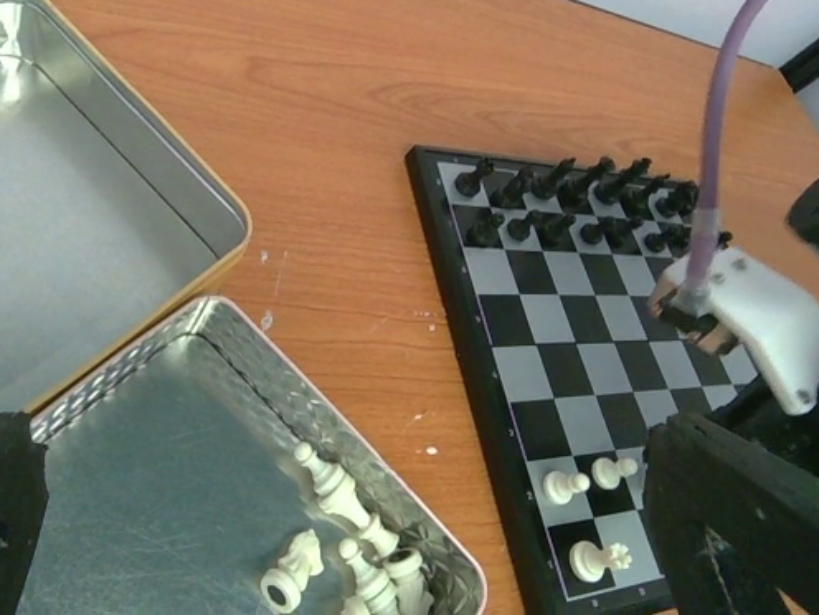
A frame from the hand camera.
> Estimate the sideways and vertical offset of the white pawn located at <590, 561> from the gripper's line of sight. Report lengths in cm. No need to be exact.
Right by 12 centimeters, down by 21 centimeters.
> What distance is the white pawn located at <590, 561> from the camera at in cm? No need to be exact.
Roughly 31 centimeters.
> How close are the fingertips to the board located at <570, 367>, distance-wise in cm? No need to be exact.
Roughly 32 centimeters.
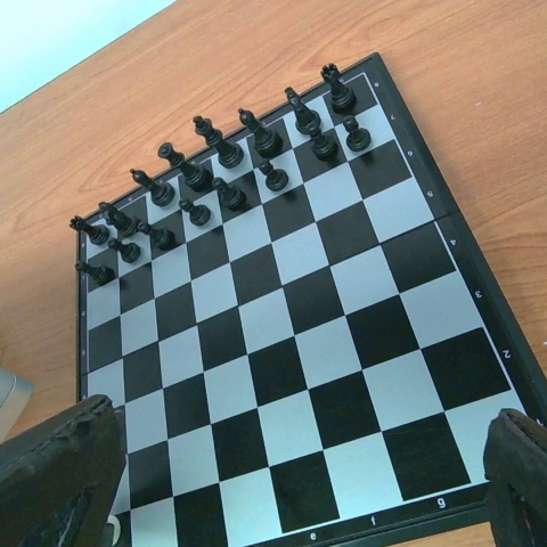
> What distance is the board located at <309, 365> from the camera at in cm? No need to be exact.
Roughly 24 centimeters.
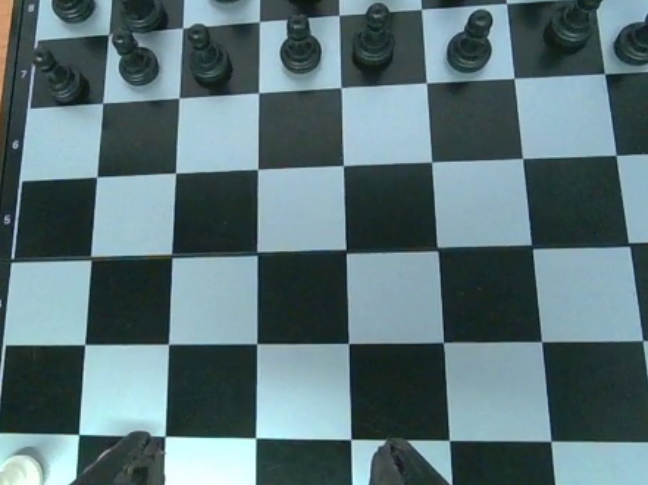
> What distance is the board located at <282, 271> from the camera at in cm? No need to be exact.
Roughly 20 centimeters.
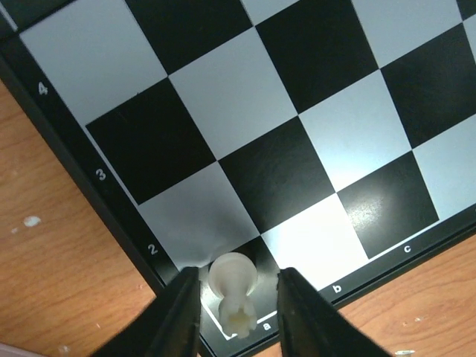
> What distance is the board located at <286, 133> from the camera at in cm? No need to be exact.
Roughly 10 centimeters.
